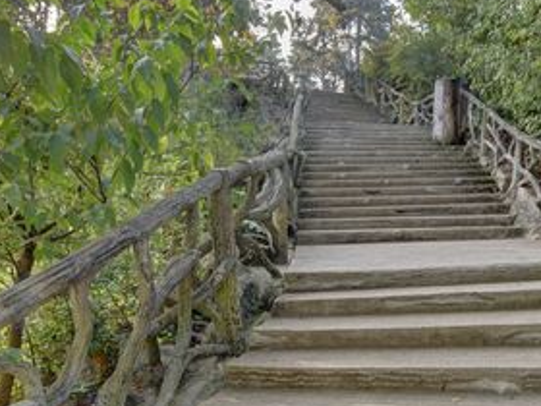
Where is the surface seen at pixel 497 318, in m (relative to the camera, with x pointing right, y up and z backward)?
(1.37, -0.70, -2.61)

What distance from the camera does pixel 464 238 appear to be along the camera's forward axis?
4.93 m

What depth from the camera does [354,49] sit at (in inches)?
1068

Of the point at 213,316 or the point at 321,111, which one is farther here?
the point at 321,111

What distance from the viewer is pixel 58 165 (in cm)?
156

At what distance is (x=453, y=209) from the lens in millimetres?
5554

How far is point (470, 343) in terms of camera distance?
8.33ft

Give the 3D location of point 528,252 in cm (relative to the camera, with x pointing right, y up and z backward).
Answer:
(219, -43, -358)

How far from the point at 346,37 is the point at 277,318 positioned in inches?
1020

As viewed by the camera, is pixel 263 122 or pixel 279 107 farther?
pixel 279 107

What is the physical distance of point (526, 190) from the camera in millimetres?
5057

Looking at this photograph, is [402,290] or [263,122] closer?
[402,290]

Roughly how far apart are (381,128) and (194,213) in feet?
26.5

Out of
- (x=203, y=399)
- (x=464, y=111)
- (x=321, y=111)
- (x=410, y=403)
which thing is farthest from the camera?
(x=321, y=111)

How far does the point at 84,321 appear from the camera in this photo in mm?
2039

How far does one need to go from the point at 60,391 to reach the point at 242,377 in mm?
1088

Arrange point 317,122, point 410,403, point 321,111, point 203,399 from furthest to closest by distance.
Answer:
point 321,111 > point 317,122 > point 203,399 > point 410,403

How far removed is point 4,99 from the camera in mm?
1774

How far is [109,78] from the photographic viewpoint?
5.41ft

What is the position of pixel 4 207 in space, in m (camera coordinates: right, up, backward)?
(-0.94, 0.00, -2.18)

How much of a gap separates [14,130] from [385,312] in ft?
7.27

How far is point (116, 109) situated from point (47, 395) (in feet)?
3.33

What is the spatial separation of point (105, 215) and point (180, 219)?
229 cm
